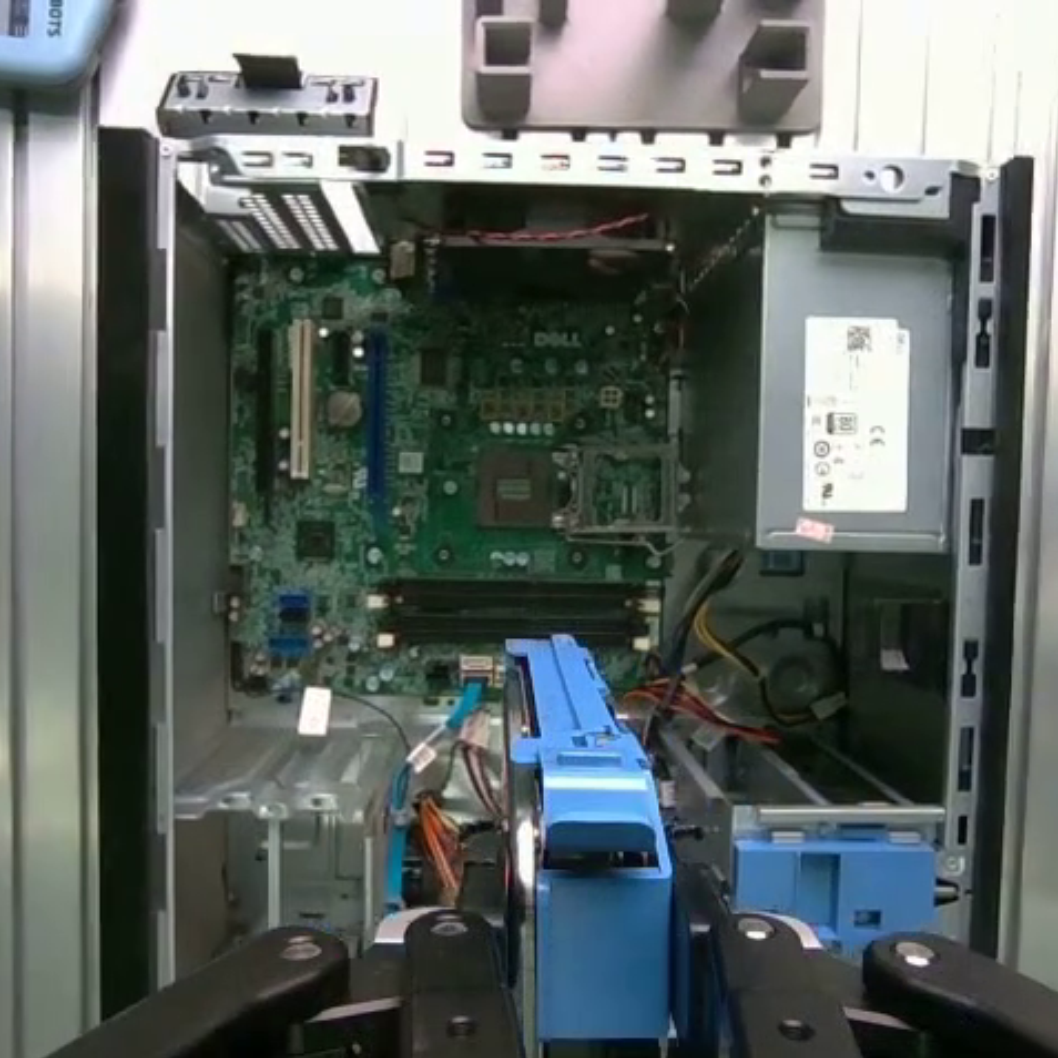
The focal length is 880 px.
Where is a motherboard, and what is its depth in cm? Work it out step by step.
Pixel: (455, 471)
Edge pixels: (231, 477), (677, 477)
Size in pixels = 677 − 231 = 446 px
Physical size ≈ 24.4 cm
Distance from the camera = focal length × physical size ÷ size in pixels = 880 × 24.4 ÷ 446 = 48.1 cm
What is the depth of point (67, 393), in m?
0.498
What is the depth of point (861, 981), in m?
0.108
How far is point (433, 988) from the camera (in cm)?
9.7
